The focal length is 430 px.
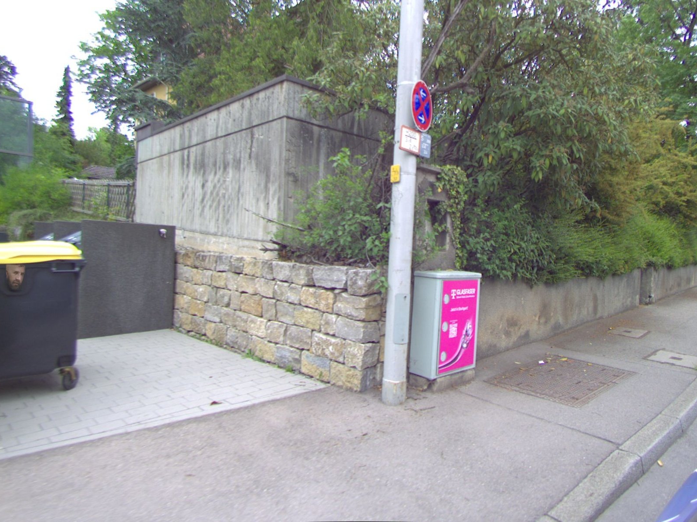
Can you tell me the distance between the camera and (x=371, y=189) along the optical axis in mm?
4621

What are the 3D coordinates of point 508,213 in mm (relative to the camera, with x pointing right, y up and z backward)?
(1982, 563, -5303)

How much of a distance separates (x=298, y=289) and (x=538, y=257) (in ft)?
10.8

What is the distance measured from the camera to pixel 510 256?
5.46m

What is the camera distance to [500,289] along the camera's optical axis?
546cm

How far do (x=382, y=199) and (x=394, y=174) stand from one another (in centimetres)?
34

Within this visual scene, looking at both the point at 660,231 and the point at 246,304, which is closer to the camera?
the point at 246,304

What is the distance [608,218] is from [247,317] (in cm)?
675

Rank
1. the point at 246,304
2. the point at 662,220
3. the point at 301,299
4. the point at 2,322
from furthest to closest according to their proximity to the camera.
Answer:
the point at 662,220 → the point at 246,304 → the point at 301,299 → the point at 2,322

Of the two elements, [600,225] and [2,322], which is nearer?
[2,322]

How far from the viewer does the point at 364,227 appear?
477 centimetres

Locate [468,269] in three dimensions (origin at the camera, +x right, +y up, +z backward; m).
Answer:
(1.22, -0.08, -4.36)

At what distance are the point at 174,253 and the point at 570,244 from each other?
20.3ft

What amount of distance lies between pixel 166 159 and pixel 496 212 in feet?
21.3

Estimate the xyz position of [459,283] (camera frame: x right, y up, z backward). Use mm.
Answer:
(1099, -216, -4240)

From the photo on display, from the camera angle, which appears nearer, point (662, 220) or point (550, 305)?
point (550, 305)

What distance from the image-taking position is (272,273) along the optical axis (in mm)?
5220

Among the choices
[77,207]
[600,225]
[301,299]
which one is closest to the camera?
[301,299]

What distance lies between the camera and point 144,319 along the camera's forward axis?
685cm

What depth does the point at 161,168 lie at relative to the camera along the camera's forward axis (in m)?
8.70

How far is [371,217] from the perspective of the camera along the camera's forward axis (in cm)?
453

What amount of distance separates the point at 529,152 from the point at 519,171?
31.3 inches

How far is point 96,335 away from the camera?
6.24 metres
